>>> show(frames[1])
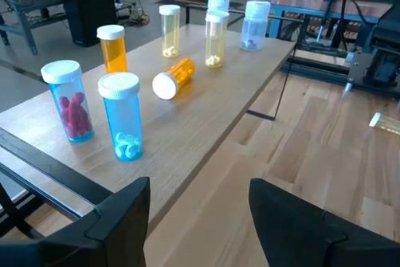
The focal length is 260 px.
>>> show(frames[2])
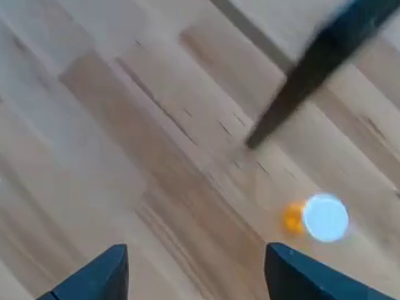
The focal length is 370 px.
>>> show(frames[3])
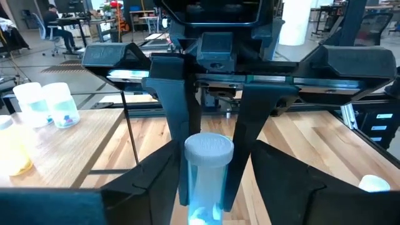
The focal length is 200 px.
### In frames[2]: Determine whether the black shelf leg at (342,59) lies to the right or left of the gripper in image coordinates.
Right

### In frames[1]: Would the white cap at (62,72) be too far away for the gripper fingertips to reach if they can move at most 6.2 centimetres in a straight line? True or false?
True

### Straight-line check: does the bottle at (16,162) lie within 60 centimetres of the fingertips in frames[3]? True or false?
True

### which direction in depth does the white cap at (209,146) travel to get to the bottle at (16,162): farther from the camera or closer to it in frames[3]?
Farther

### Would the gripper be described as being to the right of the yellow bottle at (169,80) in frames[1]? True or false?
True

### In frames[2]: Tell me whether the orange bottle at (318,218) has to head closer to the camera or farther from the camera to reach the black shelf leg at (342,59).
Closer

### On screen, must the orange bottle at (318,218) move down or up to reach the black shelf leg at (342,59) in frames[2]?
Up

